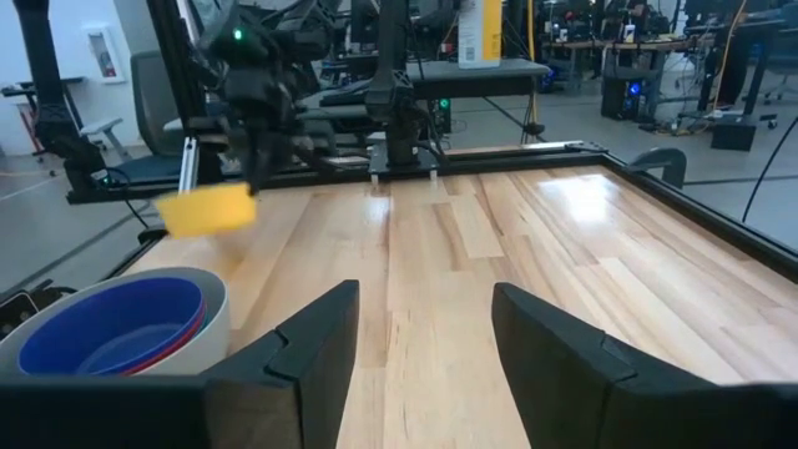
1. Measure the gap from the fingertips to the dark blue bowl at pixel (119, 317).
The separation between the fingertips and the dark blue bowl at pixel (119, 317) measures 0.367 meters.
